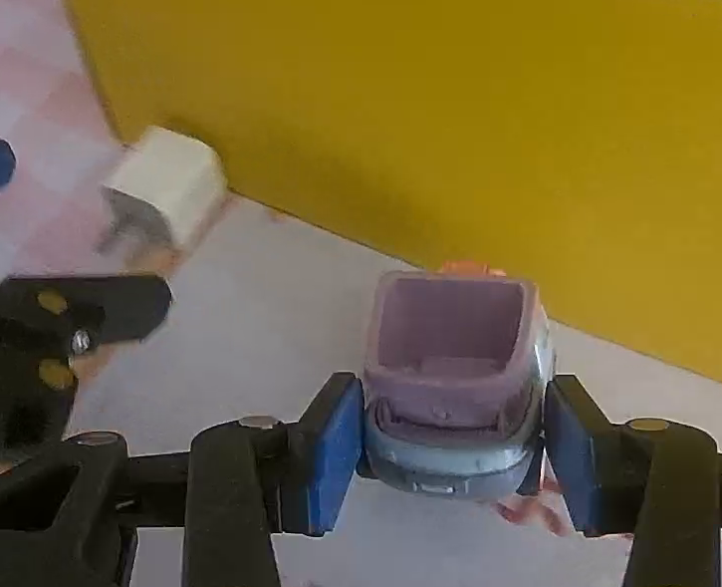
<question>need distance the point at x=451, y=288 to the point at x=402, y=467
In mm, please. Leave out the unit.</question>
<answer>36</answer>
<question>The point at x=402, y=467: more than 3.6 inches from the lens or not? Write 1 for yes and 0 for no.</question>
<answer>1</answer>
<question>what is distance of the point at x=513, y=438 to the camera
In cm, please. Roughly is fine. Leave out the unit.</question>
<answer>13</answer>
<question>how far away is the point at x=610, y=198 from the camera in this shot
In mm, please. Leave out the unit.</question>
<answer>161</answer>
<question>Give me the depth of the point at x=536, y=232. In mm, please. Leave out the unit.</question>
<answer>184</answer>
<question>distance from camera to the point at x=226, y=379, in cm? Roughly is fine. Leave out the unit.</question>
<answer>21</answer>
